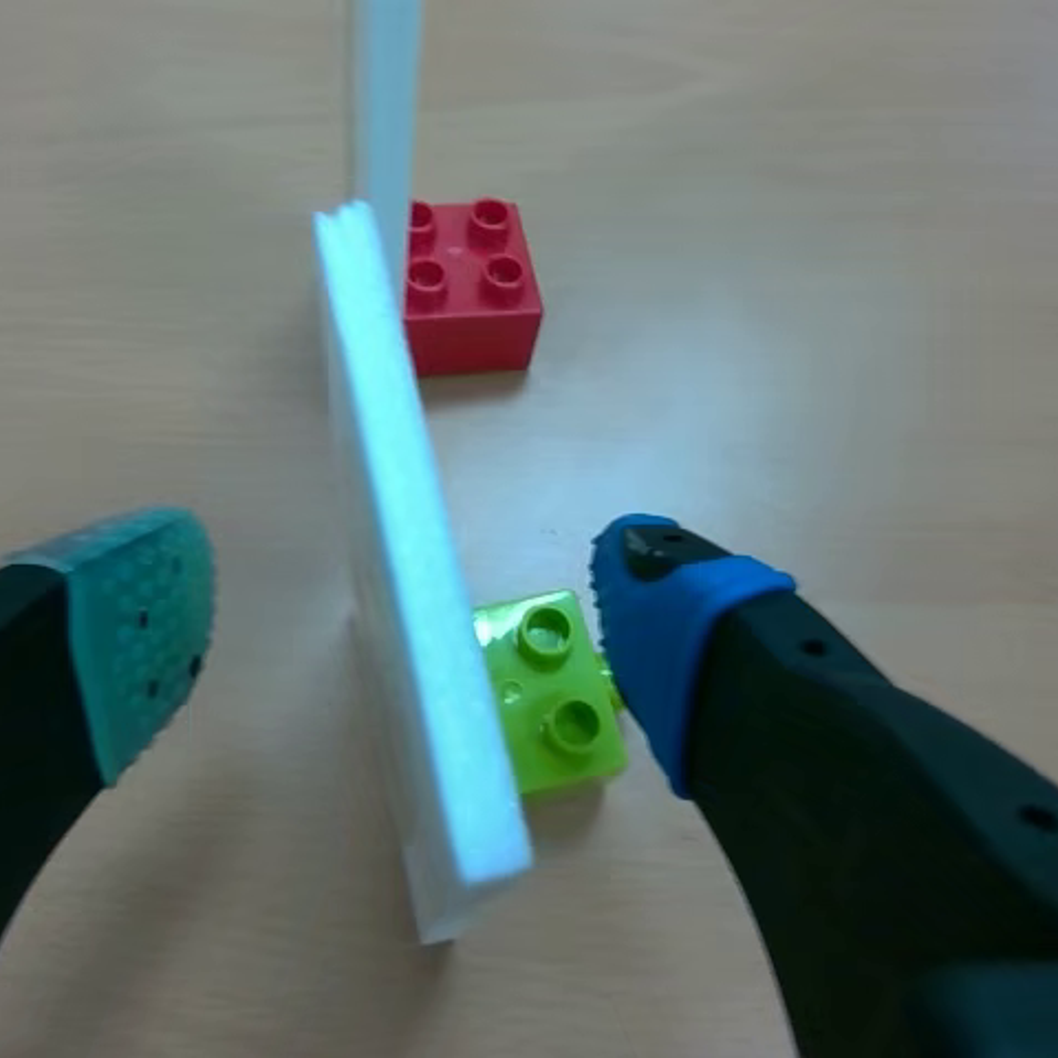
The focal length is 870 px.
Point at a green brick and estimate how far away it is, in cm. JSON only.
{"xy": [552, 688], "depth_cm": 15.5}
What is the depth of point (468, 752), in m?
0.067
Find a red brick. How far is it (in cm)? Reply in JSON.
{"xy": [470, 283], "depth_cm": 18.1}
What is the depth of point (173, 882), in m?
0.150
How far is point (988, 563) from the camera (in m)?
0.191
